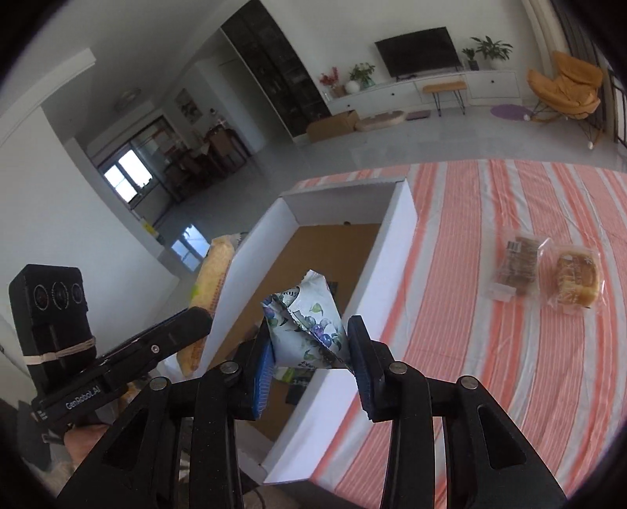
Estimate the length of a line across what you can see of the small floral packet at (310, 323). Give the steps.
True size ≈ 3.2 cm
Edge pixels: (270, 333), (340, 317)
Size in pixels = √((340 − 270)² + (333 − 317)²) = 72 px
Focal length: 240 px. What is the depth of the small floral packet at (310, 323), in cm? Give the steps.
Depth = focal length × true size / size in pixels = 240 × 3.2 / 72 = 10.7 cm
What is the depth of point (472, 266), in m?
0.318
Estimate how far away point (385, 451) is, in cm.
20.9
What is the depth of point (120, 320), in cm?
151.3
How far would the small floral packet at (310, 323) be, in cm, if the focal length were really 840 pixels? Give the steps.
Depth = focal length × true size / size in pixels = 840 × 3.2 / 72 = 37.3 cm
